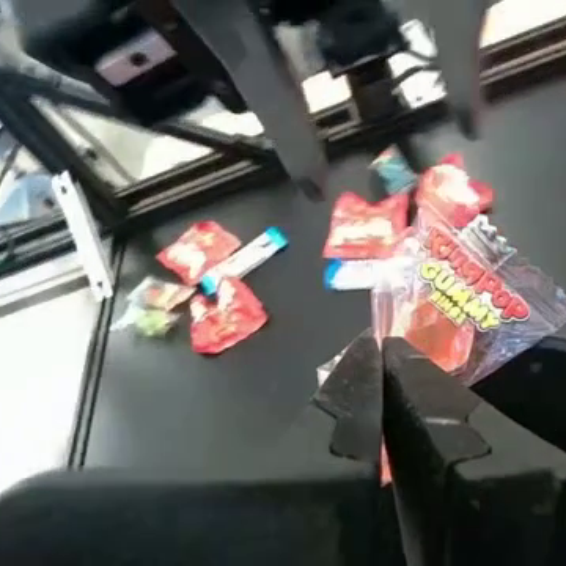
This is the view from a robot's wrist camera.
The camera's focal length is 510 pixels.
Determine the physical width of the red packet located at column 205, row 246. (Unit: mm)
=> 71 millimetres
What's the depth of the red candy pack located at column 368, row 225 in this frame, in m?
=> 0.498 metres
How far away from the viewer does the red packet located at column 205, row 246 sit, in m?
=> 0.568 metres
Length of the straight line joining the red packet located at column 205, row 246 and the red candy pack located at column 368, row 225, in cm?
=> 19.0 centimetres
